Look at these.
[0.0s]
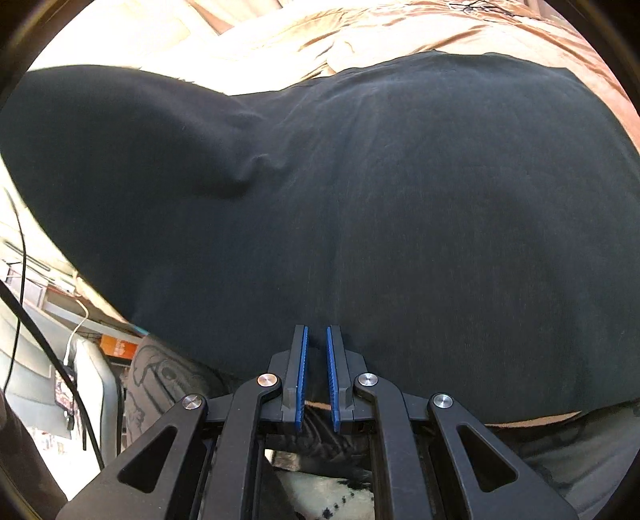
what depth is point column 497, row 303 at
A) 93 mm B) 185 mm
A
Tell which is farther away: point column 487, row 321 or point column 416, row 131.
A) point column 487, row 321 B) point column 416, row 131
B
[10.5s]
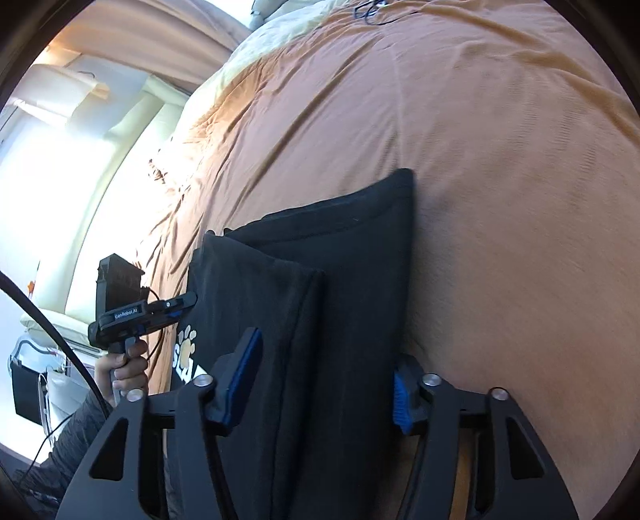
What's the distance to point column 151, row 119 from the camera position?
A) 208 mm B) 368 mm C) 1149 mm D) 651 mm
C
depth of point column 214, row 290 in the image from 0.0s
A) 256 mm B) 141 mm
B
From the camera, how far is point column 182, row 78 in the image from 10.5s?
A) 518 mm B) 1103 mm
B
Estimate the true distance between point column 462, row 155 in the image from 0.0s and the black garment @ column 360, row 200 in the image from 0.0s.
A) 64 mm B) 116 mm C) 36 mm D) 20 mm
A
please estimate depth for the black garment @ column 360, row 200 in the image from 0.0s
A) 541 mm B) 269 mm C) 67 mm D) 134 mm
D
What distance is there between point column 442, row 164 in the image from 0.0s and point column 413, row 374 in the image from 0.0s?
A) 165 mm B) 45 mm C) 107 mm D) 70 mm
C
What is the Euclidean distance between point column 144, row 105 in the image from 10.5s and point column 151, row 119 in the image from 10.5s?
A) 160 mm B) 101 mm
A
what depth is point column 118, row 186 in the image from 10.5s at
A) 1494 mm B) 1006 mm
B
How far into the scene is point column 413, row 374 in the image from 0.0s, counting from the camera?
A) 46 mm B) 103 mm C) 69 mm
B
